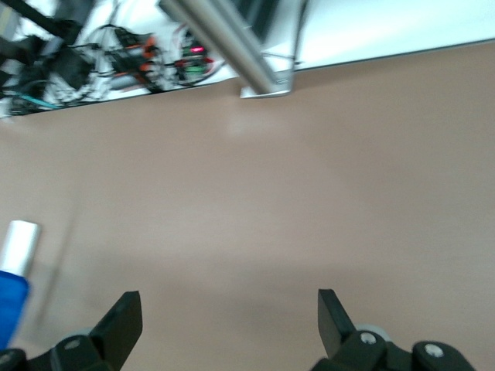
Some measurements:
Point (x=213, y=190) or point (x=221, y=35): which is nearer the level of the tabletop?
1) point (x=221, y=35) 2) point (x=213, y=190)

2

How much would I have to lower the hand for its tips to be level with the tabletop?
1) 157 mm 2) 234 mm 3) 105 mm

2

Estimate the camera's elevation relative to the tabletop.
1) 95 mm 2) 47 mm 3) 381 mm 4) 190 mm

3

